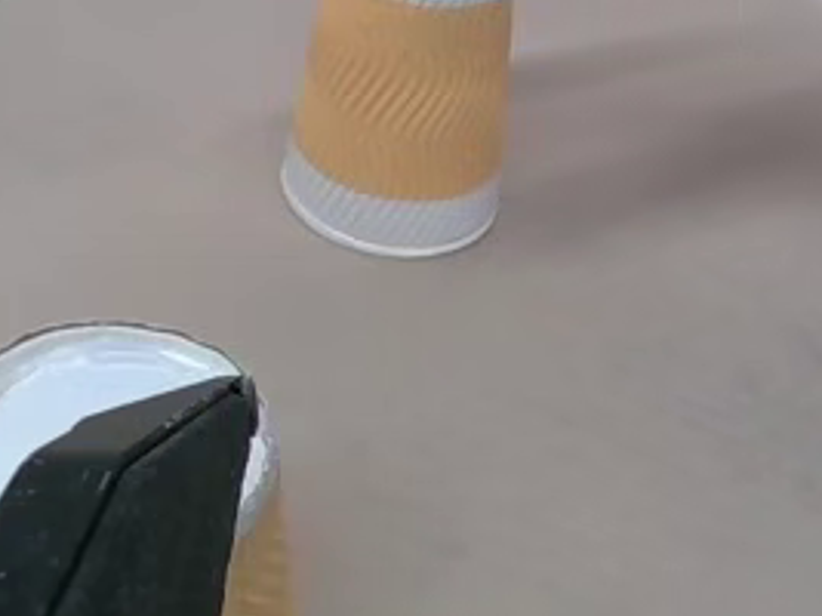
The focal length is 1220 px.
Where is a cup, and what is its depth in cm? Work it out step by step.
Location: (404, 103)
Edge pixels: (306, 74), (505, 94)
Apparent size = √((505 - 306)² + (94 - 74)²) = 200 px
Actual size ≈ 6.0 cm
Distance from the camera = focal length · actual size / apparent size = 1220 · 6.0 / 200 = 36.6 cm
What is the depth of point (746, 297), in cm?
38.7
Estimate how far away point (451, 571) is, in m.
0.284
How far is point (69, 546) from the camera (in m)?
0.070
